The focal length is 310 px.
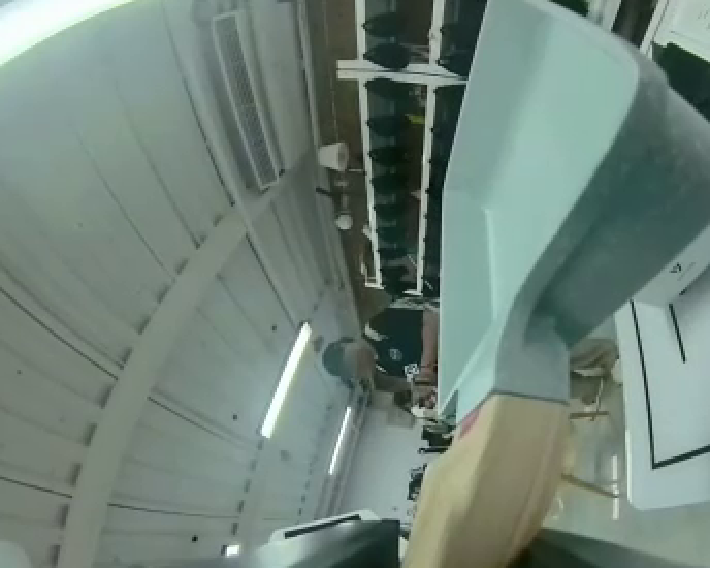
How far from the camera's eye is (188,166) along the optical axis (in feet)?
6.38

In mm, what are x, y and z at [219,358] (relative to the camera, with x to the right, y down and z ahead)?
(-1058, 522, 2402)

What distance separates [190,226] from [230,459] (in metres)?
1.86

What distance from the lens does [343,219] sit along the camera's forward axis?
2636 mm

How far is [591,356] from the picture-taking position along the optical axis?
4.152ft

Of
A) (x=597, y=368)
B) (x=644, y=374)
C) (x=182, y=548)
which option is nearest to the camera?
(x=644, y=374)

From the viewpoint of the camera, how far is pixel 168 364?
192.1 centimetres

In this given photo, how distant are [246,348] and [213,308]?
54.3cm

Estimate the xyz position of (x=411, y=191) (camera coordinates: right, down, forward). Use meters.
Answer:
(0.369, -0.652, 2.199)

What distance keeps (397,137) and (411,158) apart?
17.0 centimetres

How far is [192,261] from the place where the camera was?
2.07m

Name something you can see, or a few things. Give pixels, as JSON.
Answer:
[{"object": "pan", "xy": [554, 188]}, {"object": "handle", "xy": [475, 529]}]

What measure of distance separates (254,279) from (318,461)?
8.827ft

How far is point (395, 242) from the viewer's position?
8.355 ft

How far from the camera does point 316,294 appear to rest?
12.933 feet

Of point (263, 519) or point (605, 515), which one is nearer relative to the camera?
point (605, 515)

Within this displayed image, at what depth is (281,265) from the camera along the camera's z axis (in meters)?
3.13

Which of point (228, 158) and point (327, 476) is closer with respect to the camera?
point (228, 158)
